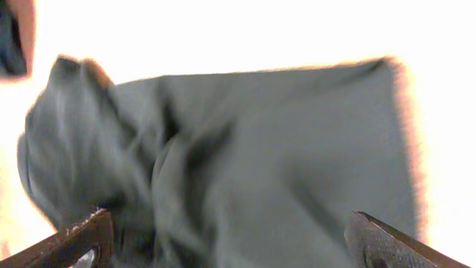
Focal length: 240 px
* **jaw tip to the dark cloth at (230,162) distance:** 8.8 centimeters.
